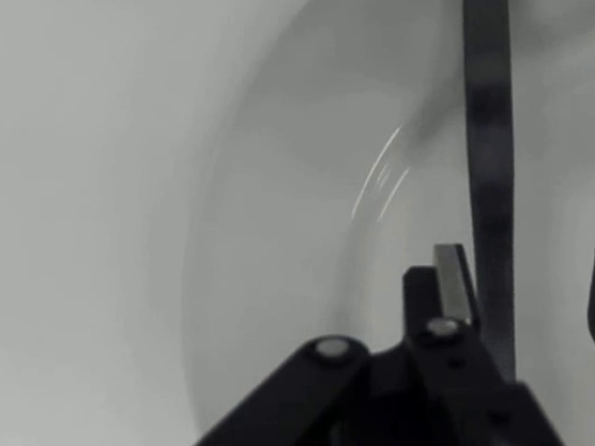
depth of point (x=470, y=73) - 183 millimeters
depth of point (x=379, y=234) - 210 millimeters
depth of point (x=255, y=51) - 216 millimeters
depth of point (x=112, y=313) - 242 millimeters
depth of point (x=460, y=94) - 196 millimeters
